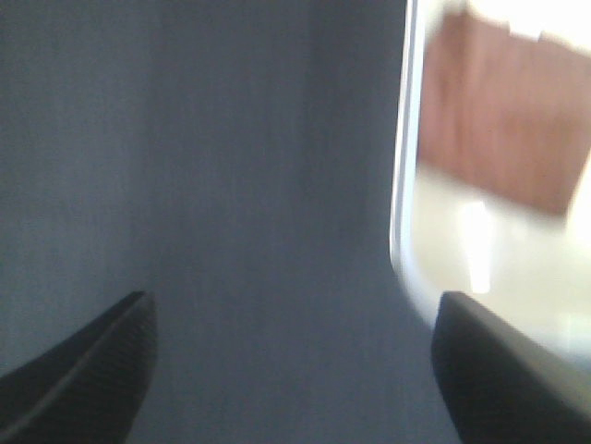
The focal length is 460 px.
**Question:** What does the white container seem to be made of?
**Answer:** It seems to be made of shiny plastic.

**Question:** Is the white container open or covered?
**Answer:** The white container is open at the top.

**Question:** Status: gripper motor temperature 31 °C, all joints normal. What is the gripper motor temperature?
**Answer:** The gripper motor temperature is 31 °C.

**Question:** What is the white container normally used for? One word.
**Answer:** Storage

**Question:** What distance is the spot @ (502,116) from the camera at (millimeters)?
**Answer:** About 408 mm.

